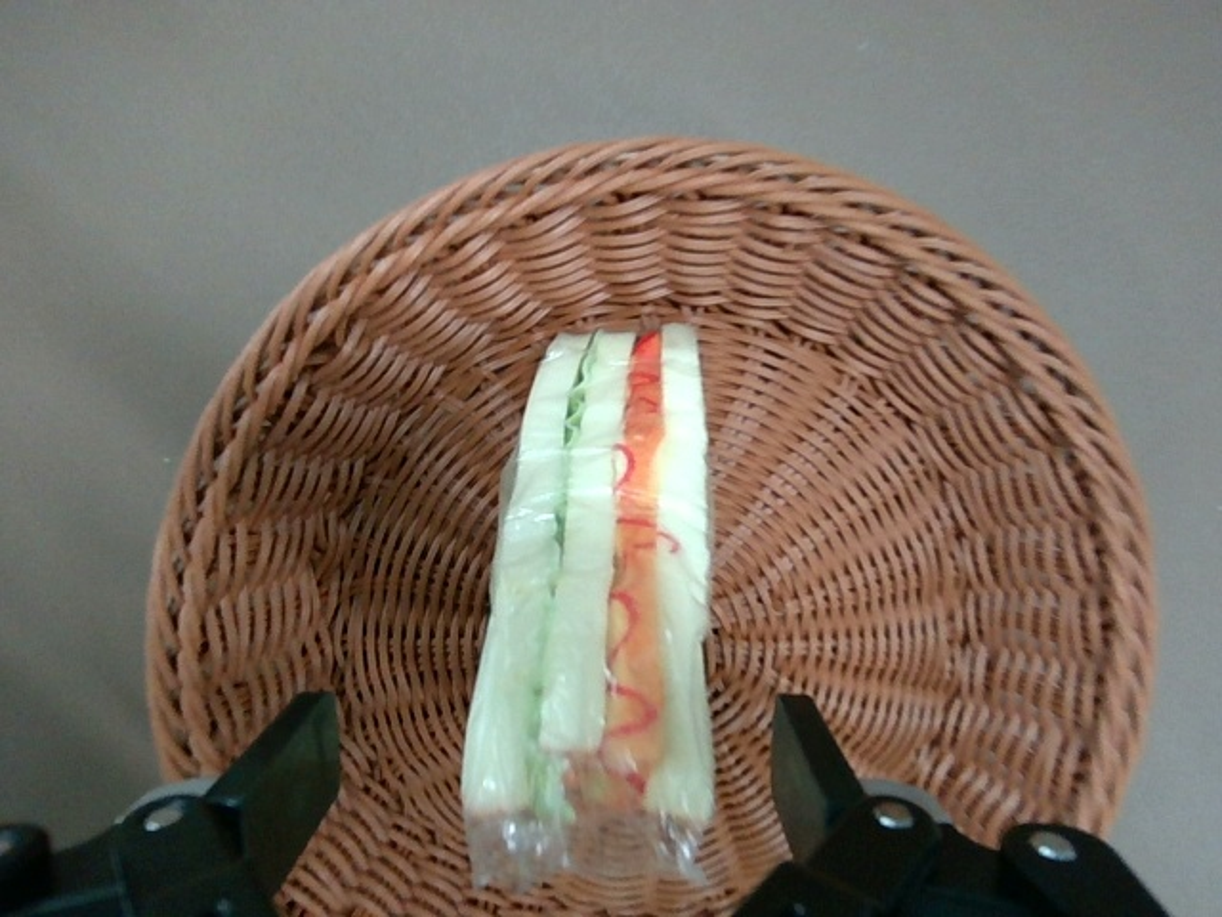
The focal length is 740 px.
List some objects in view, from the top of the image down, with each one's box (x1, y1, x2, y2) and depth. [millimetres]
1. brown wicker basket: [147, 139, 1155, 915], 255 mm
2. wrapped sandwich: [462, 325, 714, 888], 146 mm

